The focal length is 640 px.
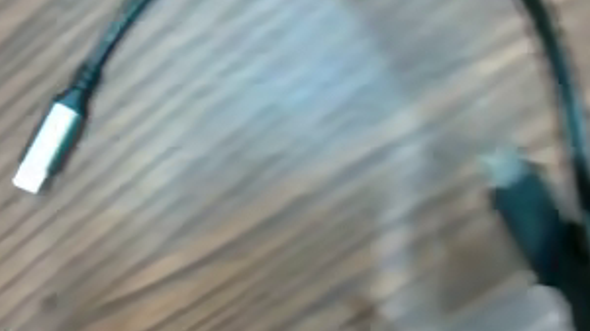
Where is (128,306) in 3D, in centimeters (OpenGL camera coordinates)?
(-5.3, -4.5, -20.3)

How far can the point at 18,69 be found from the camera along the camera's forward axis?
0.674 feet

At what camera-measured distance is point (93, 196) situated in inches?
8.04

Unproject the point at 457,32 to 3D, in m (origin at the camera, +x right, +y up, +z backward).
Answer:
(0.053, 0.043, -0.206)

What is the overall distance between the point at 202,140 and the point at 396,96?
64 mm

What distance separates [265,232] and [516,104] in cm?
9.1

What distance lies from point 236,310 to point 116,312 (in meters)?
0.038

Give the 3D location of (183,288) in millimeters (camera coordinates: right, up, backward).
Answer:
(-36, -40, -204)

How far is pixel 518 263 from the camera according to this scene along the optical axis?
0.204m

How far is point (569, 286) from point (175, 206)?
130 mm

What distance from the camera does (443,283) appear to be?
0.204 m

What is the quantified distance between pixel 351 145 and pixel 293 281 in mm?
47

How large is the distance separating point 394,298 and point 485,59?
0.271 feet

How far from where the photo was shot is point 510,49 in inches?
8.09

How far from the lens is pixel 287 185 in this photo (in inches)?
8.05

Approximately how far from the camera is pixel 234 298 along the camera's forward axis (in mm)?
204

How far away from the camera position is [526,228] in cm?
20.4

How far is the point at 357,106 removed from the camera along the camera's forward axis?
0.205m
